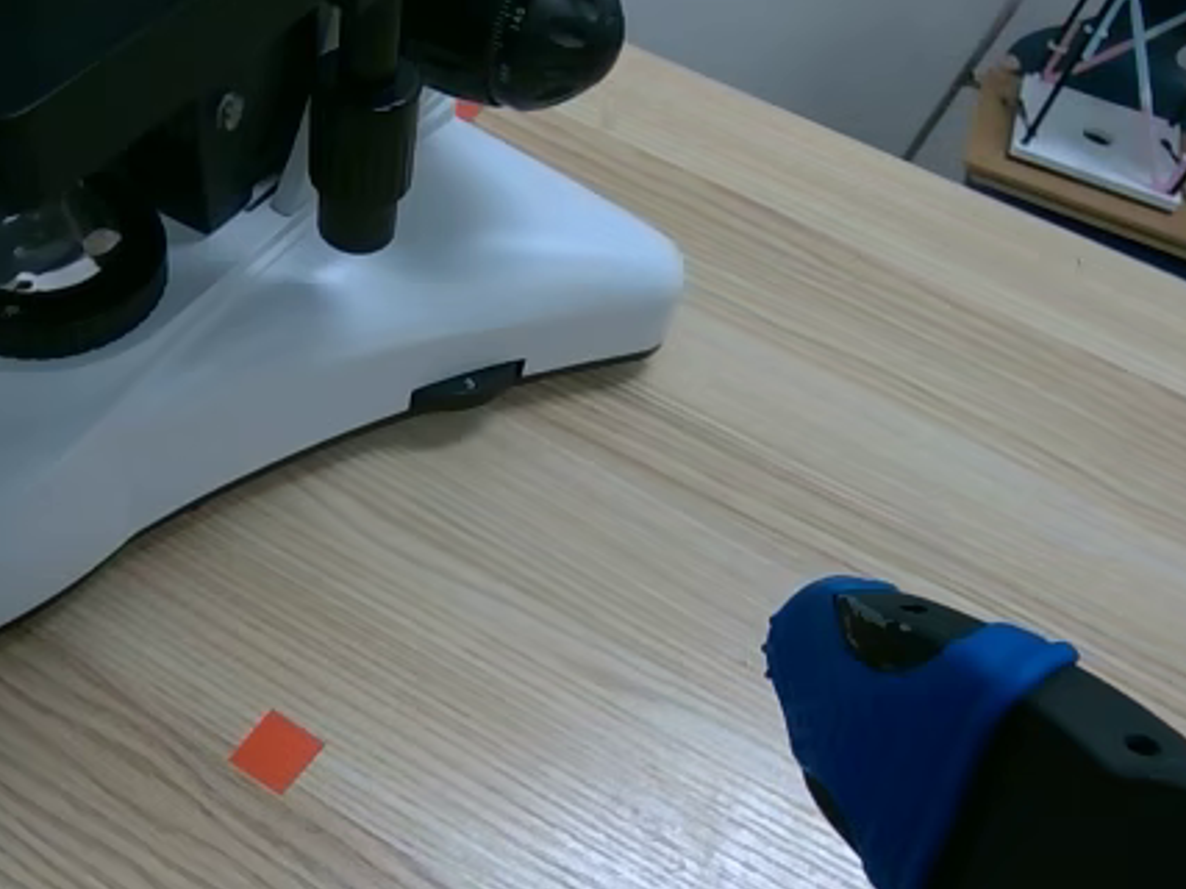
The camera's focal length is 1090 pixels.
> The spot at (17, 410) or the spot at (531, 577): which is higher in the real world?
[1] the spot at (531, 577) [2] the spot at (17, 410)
[2]
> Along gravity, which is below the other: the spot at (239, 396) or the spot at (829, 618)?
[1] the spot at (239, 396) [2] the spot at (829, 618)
[1]
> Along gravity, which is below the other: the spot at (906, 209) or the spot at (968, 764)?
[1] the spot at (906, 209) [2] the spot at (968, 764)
[1]
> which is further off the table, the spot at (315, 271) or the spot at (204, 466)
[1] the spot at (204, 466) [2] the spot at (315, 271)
[2]
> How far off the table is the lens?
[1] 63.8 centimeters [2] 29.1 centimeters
[2]
